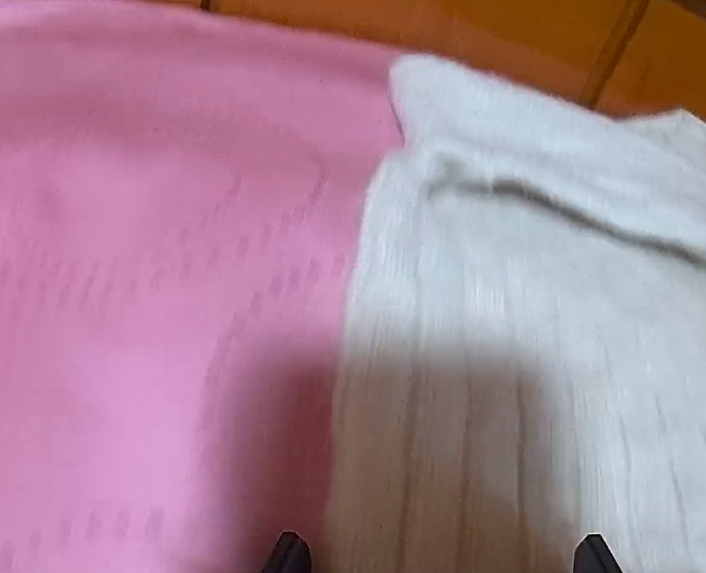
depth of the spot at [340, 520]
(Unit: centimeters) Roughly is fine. 11
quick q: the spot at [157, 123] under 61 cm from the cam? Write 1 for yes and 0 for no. 1
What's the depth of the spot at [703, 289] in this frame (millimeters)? 212
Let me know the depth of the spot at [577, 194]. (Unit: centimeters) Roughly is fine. 22
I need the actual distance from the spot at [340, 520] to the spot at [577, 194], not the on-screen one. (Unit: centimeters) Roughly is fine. 18
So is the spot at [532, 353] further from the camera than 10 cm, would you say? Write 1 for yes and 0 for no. 1
